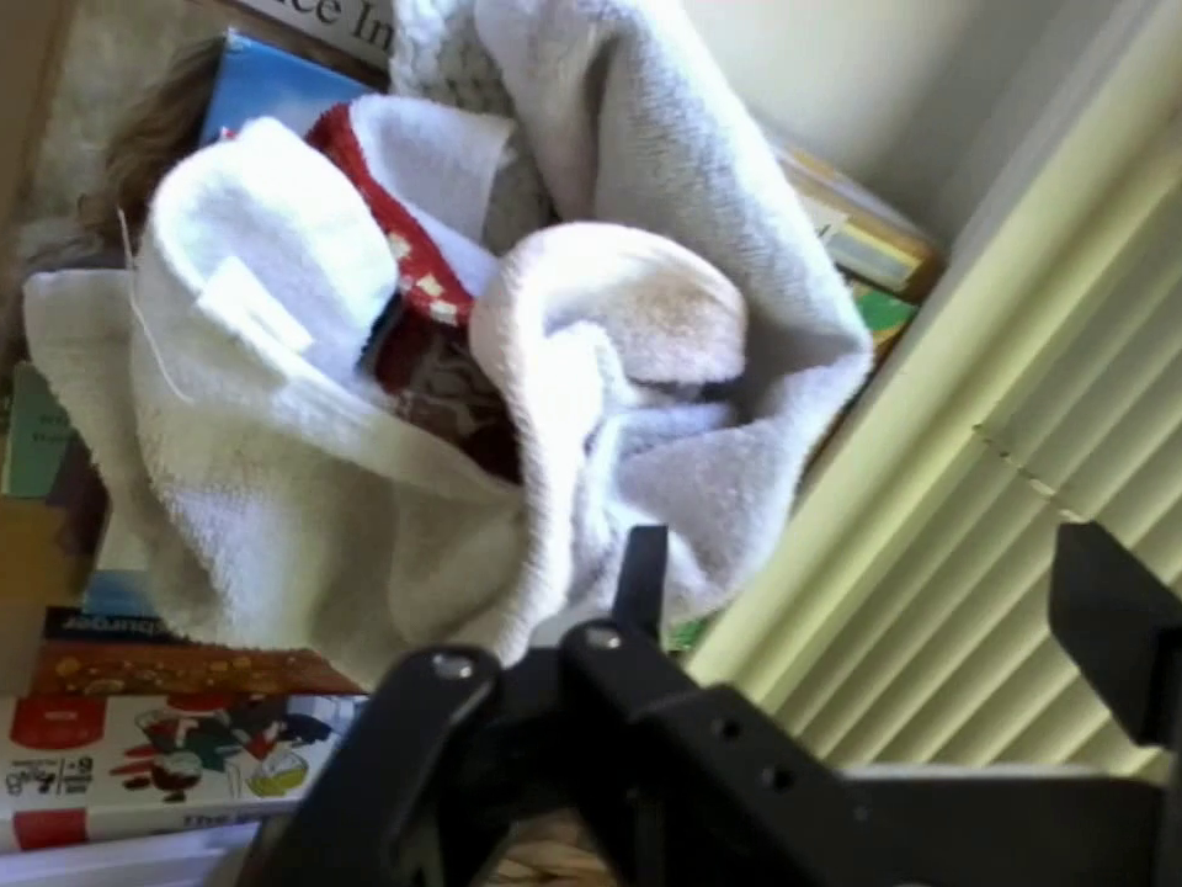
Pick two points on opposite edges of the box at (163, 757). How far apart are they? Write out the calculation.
True size ≈ 5.1 cm
Edge pixels: (158, 696), (170, 831)
Size in pixels = √((170 - 158)² + (831 - 696)²) = 136 px
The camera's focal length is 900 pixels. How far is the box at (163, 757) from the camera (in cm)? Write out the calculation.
Depth = focal length × true size / size in pixels = 900 × 5.1 / 136 = 33.8 cm
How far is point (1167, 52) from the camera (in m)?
0.32
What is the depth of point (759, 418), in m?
0.27
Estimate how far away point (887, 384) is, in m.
0.38
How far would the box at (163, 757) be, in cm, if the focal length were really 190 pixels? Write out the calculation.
Depth = focal length × true size / size in pixels = 190 × 5.1 / 136 = 7.1 cm
